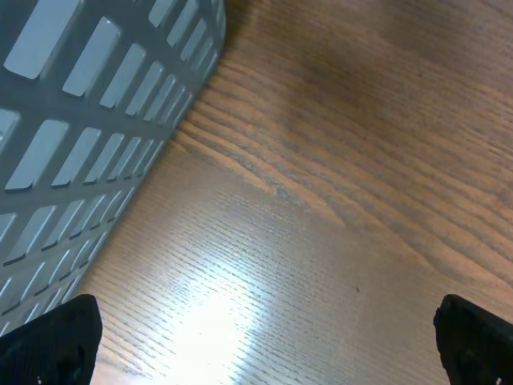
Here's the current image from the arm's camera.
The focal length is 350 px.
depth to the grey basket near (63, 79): 104 mm.
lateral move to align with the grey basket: Left: 60 mm.
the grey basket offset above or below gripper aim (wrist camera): Up: 57 mm.
